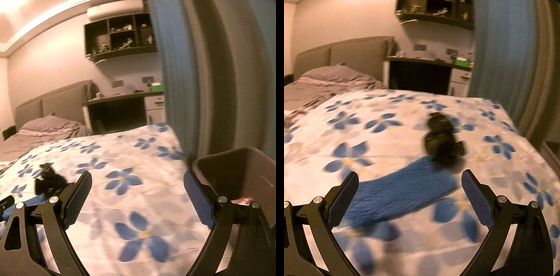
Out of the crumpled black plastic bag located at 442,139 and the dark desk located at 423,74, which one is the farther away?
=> dark desk
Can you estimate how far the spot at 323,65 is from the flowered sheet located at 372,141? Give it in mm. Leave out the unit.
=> 1993
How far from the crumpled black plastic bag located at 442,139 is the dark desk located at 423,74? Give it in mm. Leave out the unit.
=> 1416
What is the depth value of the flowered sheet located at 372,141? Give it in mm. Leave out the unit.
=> 262
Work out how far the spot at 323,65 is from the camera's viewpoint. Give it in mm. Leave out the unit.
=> 1319
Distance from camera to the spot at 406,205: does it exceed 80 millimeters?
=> yes
